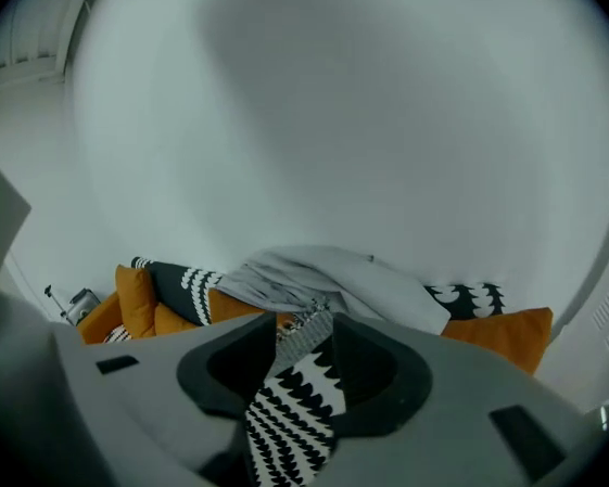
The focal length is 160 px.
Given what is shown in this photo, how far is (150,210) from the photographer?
43.2 cm

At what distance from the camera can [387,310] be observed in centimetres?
17.4

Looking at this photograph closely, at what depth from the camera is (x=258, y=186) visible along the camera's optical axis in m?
0.260

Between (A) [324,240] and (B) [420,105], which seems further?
(A) [324,240]

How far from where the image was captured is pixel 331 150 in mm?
198

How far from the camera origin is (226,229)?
0.341 metres

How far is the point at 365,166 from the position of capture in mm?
196

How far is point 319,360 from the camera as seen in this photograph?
0.168 metres

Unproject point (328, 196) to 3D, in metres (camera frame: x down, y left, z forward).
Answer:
(-0.069, -0.035, 0.234)

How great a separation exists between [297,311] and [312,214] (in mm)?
149

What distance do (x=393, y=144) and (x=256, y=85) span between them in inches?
8.34

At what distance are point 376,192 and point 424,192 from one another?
0.222 feet

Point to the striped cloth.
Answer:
[293,420]

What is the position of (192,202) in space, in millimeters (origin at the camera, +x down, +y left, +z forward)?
(-95, 266, 336)

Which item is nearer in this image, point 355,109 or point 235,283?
point 355,109

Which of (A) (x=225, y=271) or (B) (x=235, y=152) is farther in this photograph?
(A) (x=225, y=271)

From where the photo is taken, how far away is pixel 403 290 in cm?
20.2

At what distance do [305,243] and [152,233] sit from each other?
627mm
